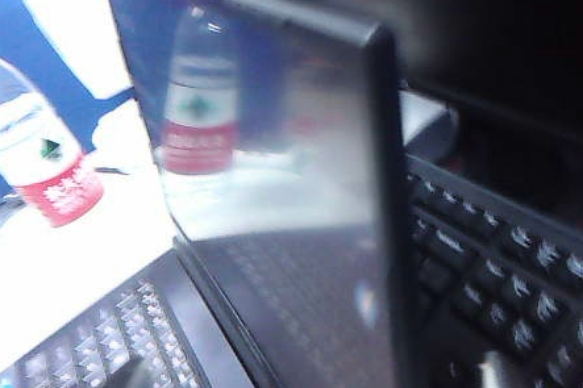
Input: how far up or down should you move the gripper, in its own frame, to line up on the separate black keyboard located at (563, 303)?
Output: Down by 14.8 cm.
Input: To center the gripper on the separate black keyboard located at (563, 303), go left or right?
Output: Right.
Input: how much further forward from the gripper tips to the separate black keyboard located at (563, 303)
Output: 14.9 cm.
